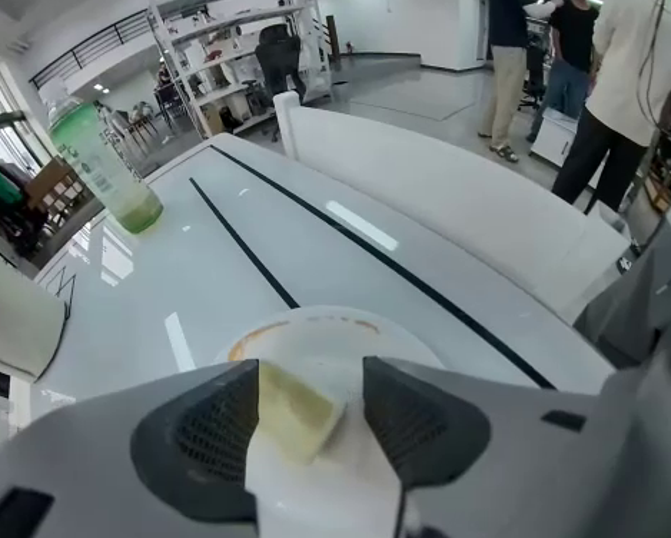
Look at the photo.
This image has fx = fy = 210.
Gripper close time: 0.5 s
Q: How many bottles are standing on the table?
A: Just one.
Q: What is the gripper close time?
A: The gripper close time is 0.5 s.
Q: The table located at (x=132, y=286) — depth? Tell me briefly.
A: Depth: 0.18 metres.
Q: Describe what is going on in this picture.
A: A gripper with two dark fingertips is over a pale yellow piece of something at a plate on a glossy white table. A bottle stands farther back on the table, with a white chair beyond it. Behind that is a large indoor space with shelving and several people standing around.
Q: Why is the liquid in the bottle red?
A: The liquid in the bottle is green, not red.
